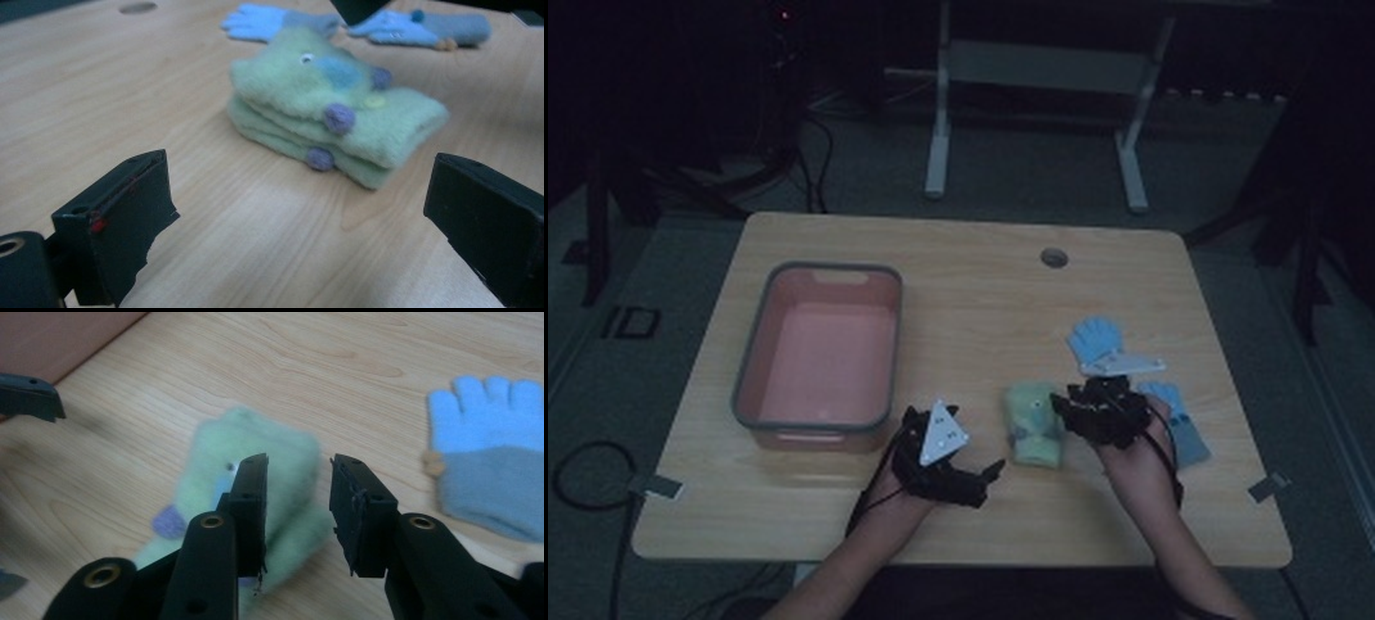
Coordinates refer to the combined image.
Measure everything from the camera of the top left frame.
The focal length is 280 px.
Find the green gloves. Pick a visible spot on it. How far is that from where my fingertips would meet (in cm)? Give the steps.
Where the fingertips would meet: pixel (295, 172), depth ≈ 11.4 cm
Green gloves: pixel (334, 109), depth ≈ 14.0 cm
Forward = object depth - fingertip depth = 14.0 - 11.4 = 2.6 cm
Right of the fingertips ≈ 2.2 cm
Down from the fingertips ≈ -3.0 cm
Distance = sqrt(forward^2 + right^2 + down^2) = sqrt(2.6^2 + 2.2^2 + (-3.0)^2) = 4.5 cm
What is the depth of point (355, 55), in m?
0.26
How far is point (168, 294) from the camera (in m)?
0.12
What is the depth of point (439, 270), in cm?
12.1
